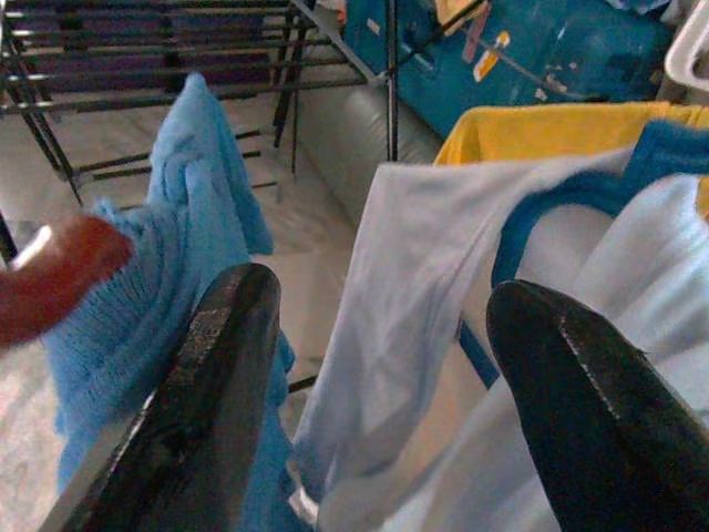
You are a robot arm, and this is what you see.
Is the separation between point (x=415, y=36) and the camera under 0.4 m? Return a boolean.
False
Looking at this photo, what's the depth of point (x=525, y=389)?
About 0.088 m
Point (x=141, y=296) from point (x=54, y=160), distance?
About 1.163 m
distance camera point (x=54, y=160)
About 1.021 m
Is point (x=634, y=386) farther from the camera than point (x=547, y=39)? Return a boolean.
False
quick check: point (x=644, y=18) or point (x=141, y=296) closer to cam?
Point (x=141, y=296)
